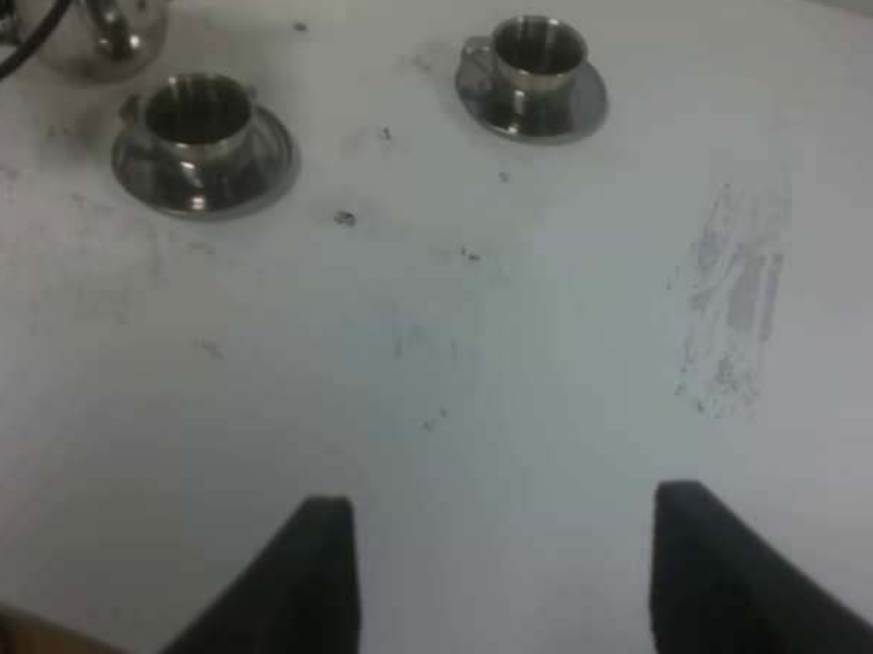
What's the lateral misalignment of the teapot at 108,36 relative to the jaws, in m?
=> Looks like 0.173 meters to the left.
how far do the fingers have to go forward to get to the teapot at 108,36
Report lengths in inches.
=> The teapot at 108,36 is 15.1 inches ahead.
